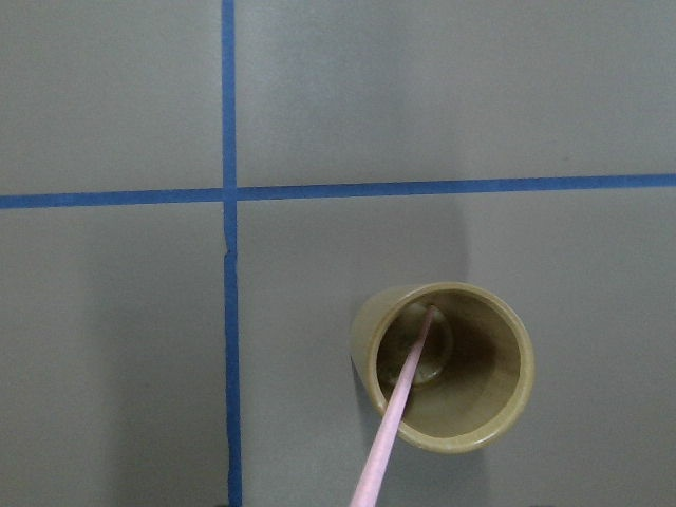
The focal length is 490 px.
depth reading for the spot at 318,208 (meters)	0.371
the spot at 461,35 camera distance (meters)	0.385
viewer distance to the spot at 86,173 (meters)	0.366
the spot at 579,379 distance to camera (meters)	0.370
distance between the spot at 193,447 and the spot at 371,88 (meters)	0.300
